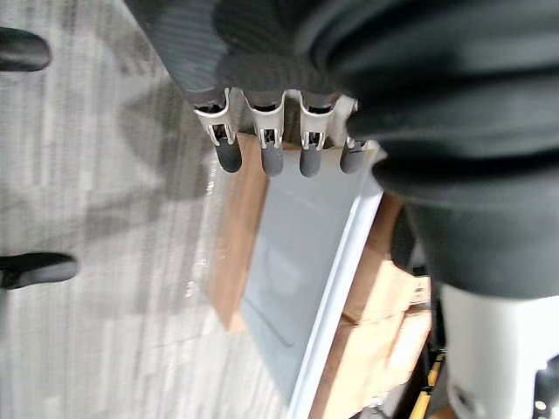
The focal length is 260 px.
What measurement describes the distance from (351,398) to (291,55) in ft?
1.902

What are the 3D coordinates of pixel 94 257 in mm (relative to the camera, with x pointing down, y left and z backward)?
(92, 452, -610)

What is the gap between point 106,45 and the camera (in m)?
0.500

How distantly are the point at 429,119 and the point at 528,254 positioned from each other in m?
0.041

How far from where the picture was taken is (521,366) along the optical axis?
75mm

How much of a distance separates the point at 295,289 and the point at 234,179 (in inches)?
13.35

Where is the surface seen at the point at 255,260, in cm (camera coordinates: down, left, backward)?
(9.7, 7.6, -59.0)

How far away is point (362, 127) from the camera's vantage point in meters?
0.067

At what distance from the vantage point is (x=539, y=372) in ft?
0.262

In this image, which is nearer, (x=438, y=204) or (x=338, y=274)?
(x=438, y=204)

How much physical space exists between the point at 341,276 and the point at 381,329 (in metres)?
0.176

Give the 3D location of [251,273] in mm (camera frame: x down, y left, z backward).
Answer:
(129, 88, -605)

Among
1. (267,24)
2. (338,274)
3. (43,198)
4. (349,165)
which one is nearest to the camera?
(267,24)

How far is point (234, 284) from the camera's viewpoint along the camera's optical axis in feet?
2.181

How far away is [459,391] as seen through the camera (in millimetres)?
88

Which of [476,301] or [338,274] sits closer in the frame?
[476,301]

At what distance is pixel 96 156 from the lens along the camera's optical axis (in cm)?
54.8

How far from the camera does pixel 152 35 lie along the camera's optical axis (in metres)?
0.067

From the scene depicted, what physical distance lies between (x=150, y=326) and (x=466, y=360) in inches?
33.90

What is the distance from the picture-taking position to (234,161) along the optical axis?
158mm

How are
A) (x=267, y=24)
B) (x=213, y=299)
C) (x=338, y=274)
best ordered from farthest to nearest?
(x=213, y=299)
(x=338, y=274)
(x=267, y=24)

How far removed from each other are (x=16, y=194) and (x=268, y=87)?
2.145 ft

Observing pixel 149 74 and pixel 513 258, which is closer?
pixel 513 258
